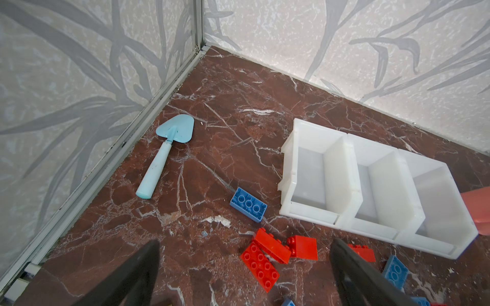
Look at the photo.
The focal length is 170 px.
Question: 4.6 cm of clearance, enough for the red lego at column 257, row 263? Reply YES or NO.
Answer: YES

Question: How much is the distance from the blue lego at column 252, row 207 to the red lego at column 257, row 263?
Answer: 8.3 cm

